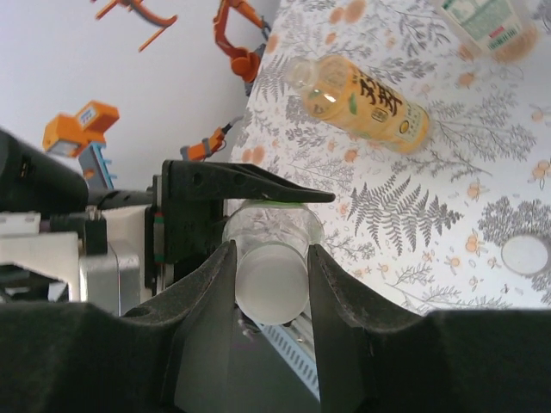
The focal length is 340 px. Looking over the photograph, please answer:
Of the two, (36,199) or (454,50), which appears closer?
(36,199)

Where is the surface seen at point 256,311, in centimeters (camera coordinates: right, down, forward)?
(-0.9, 4.7, 15.0)

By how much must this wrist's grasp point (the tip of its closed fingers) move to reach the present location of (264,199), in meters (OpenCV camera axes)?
(-0.007, -0.023, 0.077)

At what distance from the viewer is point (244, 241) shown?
0.582ft

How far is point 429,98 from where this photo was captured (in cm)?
42.5

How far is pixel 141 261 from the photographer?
0.192 m

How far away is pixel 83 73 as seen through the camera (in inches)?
23.96

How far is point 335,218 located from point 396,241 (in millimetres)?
108

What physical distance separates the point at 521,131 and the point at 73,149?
0.709 meters

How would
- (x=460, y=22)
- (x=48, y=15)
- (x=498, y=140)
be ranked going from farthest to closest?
(x=48, y=15) > (x=498, y=140) > (x=460, y=22)

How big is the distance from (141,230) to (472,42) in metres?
0.371

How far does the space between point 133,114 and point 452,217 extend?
0.609 m

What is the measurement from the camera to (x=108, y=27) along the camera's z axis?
1.986 feet

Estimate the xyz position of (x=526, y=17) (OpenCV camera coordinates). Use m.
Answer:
(0.250, -0.188, 0.337)

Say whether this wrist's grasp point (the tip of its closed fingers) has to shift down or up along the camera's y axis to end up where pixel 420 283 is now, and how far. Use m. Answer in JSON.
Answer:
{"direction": "down", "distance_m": 0.074}

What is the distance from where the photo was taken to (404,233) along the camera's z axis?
426 mm

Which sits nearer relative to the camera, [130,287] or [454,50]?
[130,287]

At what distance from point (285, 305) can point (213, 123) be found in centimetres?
70.5

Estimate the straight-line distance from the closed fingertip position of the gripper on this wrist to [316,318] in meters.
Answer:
0.041

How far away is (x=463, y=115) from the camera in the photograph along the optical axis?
1.280 feet

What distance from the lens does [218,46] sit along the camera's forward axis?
73.4cm

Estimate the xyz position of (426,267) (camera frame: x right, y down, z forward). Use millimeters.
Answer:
(177, 73, 398)

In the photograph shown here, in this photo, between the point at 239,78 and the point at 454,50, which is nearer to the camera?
the point at 454,50

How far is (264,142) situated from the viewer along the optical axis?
681mm

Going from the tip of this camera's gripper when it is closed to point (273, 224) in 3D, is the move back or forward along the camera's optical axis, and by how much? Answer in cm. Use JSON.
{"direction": "forward", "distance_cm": 4.4}

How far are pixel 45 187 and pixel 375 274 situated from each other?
1.251 feet

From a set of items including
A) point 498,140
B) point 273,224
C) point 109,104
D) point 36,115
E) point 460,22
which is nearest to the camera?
point 273,224
